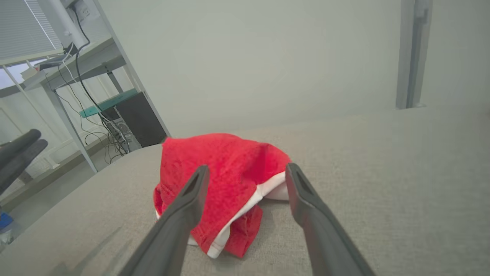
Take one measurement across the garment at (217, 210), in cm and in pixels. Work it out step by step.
Real size ≈ 12.6 cm
Endpoints: (209, 255), (232, 134)
Size in pixels = sqrt((232 - 209)^2 + (255 - 134)^2) = 123 px
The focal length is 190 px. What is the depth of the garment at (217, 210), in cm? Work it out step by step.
Distance = focal length * real size / size in pixels = 190 * 12.6 / 123 = 19.5 cm
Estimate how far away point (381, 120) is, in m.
0.33
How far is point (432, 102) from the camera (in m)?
0.56
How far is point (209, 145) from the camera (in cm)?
21.1
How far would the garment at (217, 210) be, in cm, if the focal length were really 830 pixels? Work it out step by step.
Distance = focal length * real size / size in pixels = 830 * 12.6 / 123 = 85.0 cm
